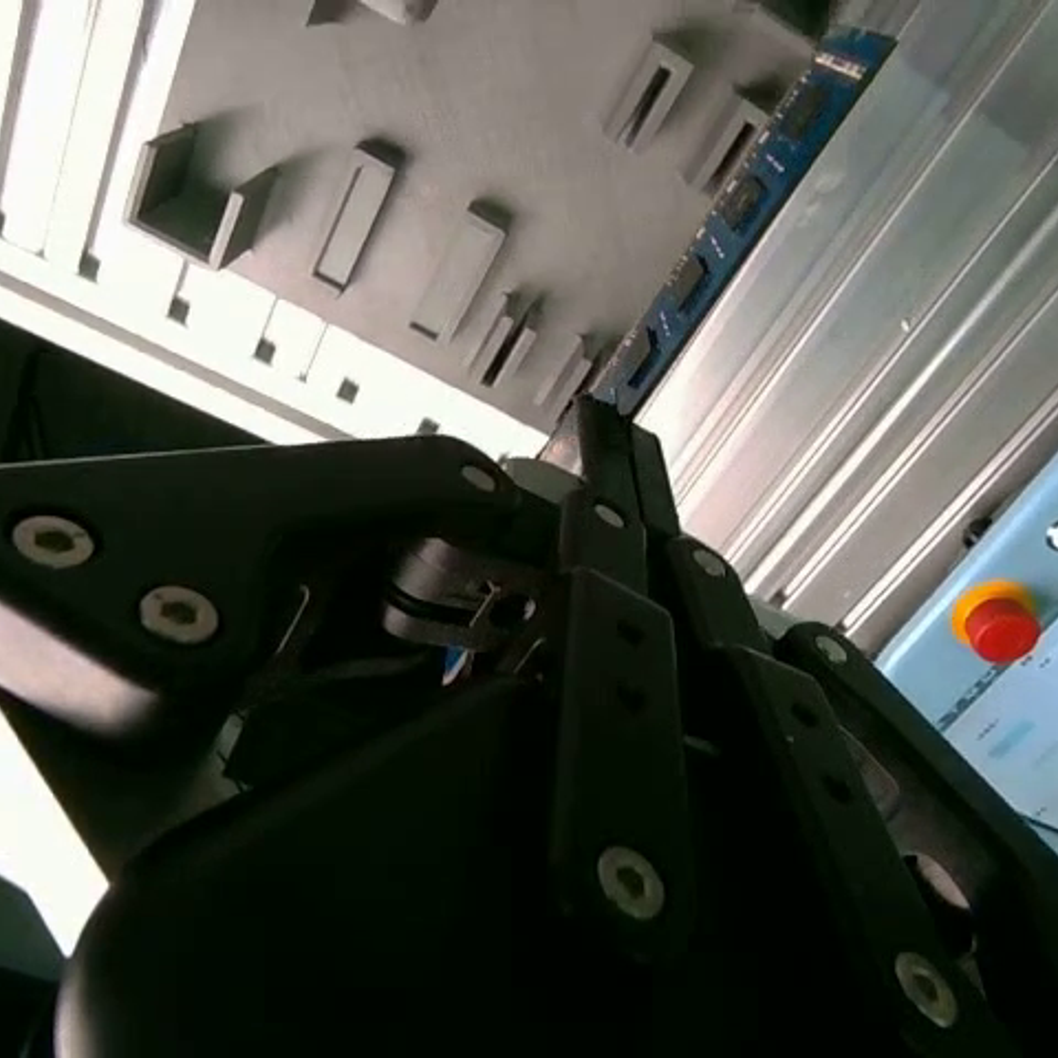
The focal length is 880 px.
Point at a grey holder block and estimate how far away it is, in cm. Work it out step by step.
Position in the image: (662, 76)
Edge pixels: (620, 144), (674, 51)
Size in the image = √((674 − 620)² + (144 − 51)²) = 108 px
True size ≈ 3.8 cm
Depth = focal length × true size ÷ size in the image = 880 × 3.8 ÷ 108 = 31.0 cm
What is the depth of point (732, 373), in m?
0.38
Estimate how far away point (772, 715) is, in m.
0.09
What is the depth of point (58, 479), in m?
0.08
